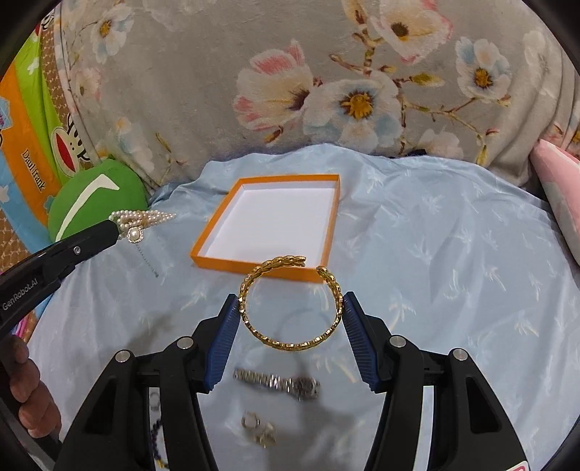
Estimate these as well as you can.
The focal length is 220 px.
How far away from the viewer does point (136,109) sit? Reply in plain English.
As far as I can tell, point (136,109) is 383 mm from the camera.
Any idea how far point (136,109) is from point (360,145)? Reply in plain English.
Between point (136,109) and point (360,145), the distance is 558 mm.
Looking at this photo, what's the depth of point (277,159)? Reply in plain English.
The distance between the lens and point (277,159) is 464 mm.
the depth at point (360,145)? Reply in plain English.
Point (360,145) has a depth from the camera of 451 mm.
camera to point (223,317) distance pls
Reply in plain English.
Seen from the camera, point (223,317) lies at a depth of 96 mm.
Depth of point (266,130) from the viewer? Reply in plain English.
Looking through the camera, point (266,130) is about 450 mm away.
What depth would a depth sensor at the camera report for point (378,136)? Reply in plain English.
Seen from the camera, point (378,136) lies at a depth of 429 mm.
